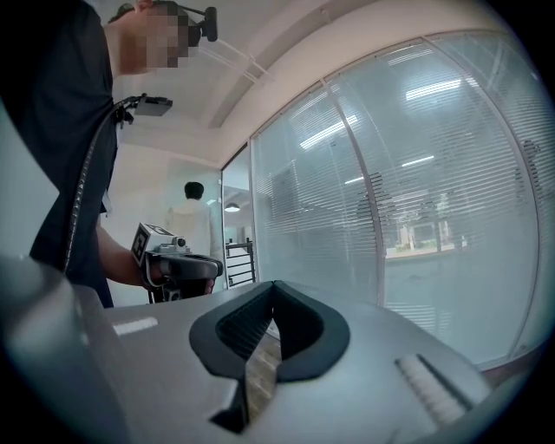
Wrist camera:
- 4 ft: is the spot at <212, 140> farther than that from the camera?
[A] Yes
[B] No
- [A]
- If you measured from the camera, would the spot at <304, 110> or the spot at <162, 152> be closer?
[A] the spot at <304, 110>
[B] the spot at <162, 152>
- [A]
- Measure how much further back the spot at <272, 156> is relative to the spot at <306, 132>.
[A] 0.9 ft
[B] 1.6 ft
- [A]
